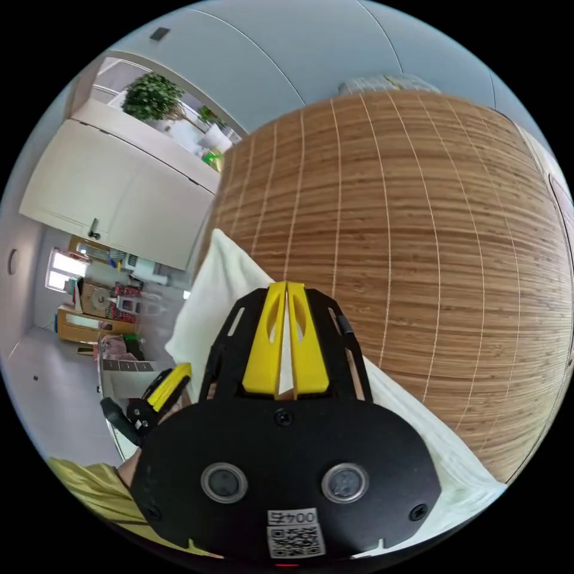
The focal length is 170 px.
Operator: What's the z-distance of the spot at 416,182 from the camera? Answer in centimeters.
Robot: 13.7 centimeters or so.
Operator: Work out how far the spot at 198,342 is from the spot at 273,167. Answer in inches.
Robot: Close to 13.5 inches.
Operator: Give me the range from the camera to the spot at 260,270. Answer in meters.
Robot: Maybe 0.217 meters.
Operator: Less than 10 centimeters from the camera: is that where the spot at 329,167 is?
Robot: no
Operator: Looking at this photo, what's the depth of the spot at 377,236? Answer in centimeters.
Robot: That's 15.8 centimeters.
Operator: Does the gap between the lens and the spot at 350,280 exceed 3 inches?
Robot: yes
